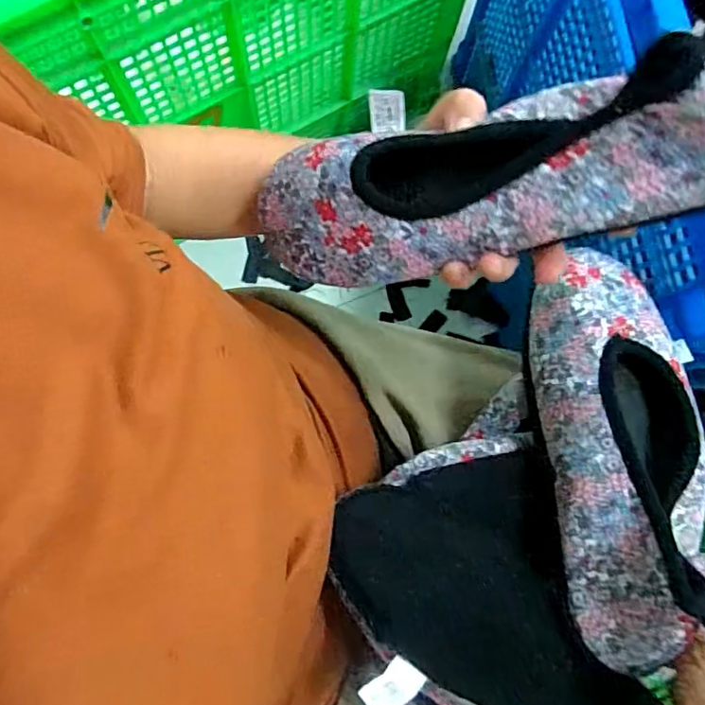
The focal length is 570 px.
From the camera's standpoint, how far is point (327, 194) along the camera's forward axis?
0.309 m

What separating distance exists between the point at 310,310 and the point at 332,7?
0.396 m

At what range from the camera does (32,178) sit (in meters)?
0.185

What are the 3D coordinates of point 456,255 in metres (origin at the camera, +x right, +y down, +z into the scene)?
(0.054, -0.056, 0.311)

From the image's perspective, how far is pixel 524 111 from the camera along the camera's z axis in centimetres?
27.8

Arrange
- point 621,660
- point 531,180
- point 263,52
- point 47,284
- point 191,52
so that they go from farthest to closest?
point 263,52
point 191,52
point 621,660
point 531,180
point 47,284

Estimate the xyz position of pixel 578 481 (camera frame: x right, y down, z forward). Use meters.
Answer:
(0.134, 0.074, 0.364)

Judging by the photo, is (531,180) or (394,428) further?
(394,428)

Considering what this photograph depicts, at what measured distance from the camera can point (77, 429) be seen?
19.9 centimetres

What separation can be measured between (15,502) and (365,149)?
0.230 m

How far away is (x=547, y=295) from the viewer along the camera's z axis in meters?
0.409

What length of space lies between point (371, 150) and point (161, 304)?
0.478ft

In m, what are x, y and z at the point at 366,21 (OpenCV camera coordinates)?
(0.014, -0.433, 0.700)

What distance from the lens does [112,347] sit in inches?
8.29

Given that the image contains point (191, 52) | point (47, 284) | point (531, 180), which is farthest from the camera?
point (191, 52)

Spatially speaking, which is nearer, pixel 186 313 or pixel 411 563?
pixel 186 313

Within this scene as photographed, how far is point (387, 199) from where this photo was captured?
0.302 m

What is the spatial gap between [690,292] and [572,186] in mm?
275

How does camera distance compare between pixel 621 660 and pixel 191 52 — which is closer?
pixel 621 660

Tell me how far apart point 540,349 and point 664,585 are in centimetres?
15.1

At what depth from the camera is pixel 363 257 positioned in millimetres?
325

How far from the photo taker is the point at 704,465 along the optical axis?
14.55 inches

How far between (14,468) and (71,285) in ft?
0.215
